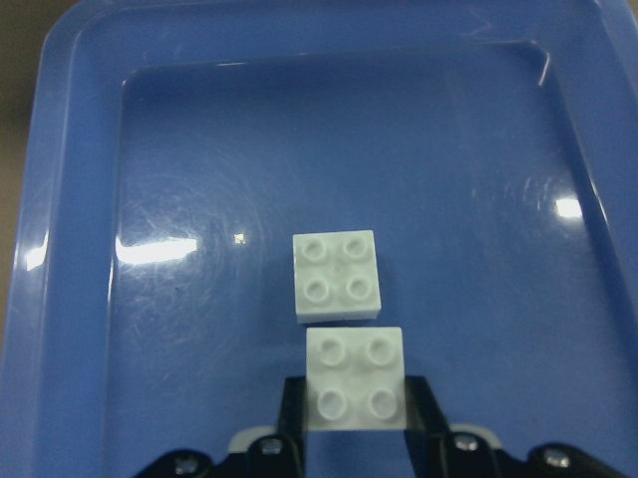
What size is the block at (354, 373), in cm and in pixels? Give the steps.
Actual span ≈ 3.2 cm
Edges: (354, 328), (356, 430)
Span in the image = √((356 - 354)² + (430 - 328)²) = 102 px
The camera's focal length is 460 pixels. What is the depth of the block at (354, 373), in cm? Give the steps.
Depth = focal length × actual span / span in the image = 460 × 3.2 / 102 = 14.4 cm
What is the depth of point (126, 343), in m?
0.188
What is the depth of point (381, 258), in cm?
20.1
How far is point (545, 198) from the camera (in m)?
0.211
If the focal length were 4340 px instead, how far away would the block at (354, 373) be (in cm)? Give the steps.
Depth = focal length × actual span / span in the image = 4340 × 3.2 / 102 = 136.2 cm
